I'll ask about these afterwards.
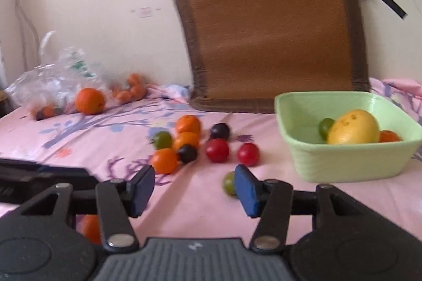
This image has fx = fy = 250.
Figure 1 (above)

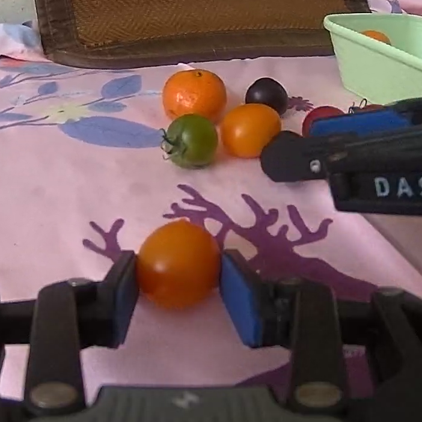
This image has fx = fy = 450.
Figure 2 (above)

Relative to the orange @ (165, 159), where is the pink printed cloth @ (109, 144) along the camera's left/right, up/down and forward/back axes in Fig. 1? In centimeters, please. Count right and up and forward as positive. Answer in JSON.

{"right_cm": -10.2, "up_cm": 0.4, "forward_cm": 10.0}

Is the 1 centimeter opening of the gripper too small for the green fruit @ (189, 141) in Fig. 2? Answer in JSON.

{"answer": true}

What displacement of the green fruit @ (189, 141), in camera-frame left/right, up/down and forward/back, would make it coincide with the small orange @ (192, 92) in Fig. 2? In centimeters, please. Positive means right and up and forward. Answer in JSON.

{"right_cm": 0.2, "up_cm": 3.0, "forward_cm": 3.7}

